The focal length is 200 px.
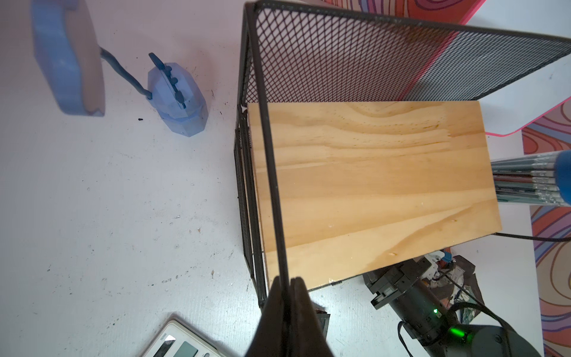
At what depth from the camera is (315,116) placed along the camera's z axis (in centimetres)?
18.3

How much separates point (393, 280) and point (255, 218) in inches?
8.98

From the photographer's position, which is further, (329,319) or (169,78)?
(329,319)

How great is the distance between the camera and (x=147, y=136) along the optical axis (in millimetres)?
288

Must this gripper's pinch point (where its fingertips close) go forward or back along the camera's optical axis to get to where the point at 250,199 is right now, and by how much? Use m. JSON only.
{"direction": "forward", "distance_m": 0.071}

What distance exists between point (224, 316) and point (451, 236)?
309 millimetres

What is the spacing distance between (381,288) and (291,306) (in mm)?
274

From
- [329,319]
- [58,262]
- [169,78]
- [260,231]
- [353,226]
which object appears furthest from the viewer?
[329,319]

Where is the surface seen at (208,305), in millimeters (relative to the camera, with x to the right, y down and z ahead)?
(-112, 175, 287)

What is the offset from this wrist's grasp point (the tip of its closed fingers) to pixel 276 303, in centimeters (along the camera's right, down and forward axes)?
(-0.4, -0.6, -2.1)

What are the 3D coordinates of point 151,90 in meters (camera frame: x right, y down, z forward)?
(-0.145, -0.086, 0.215)

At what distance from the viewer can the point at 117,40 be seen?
0.950ft

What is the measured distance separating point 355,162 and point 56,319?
39.1 centimetres

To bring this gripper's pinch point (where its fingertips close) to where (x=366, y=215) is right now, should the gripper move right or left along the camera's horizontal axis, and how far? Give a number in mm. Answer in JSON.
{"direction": "right", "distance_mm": 76}

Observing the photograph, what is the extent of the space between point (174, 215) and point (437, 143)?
13.69 inches

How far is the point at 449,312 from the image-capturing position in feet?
0.84

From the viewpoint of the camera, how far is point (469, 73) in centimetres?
20.3

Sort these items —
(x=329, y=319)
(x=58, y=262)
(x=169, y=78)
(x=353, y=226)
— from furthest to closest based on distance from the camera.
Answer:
(x=329, y=319) → (x=58, y=262) → (x=169, y=78) → (x=353, y=226)

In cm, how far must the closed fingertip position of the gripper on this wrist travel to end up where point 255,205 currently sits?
7.4

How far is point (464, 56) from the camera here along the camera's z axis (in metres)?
0.18

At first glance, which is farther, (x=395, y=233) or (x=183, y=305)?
(x=183, y=305)

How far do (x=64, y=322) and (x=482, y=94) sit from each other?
1.898 ft

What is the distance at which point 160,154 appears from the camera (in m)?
0.29

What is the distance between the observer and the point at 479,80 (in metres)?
0.22

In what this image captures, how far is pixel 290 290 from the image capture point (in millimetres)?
83

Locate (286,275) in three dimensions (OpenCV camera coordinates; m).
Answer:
(0.000, 0.038, 0.082)
